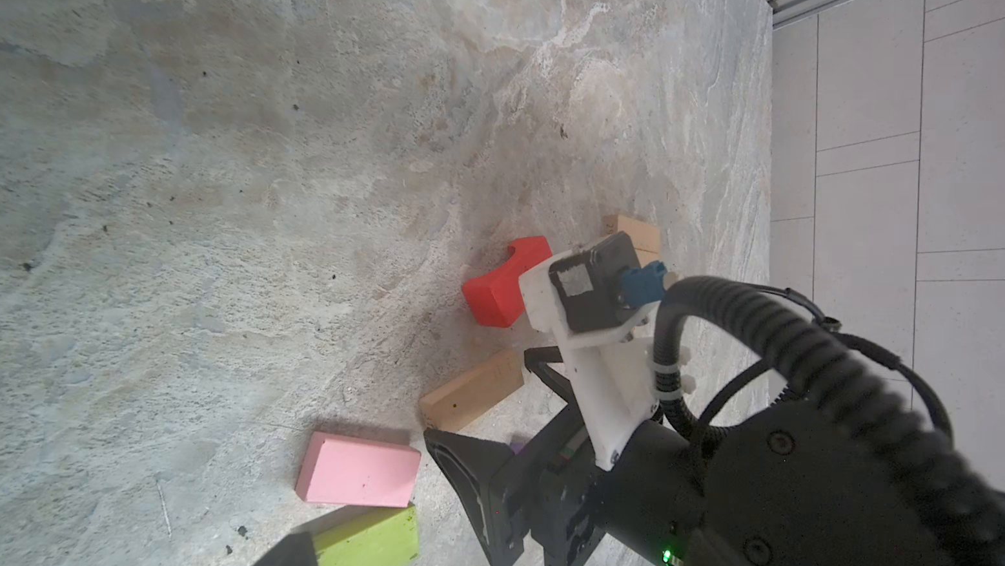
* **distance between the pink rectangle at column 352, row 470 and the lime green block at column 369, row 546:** 4.1 centimetres
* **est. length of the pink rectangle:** 6.2 centimetres
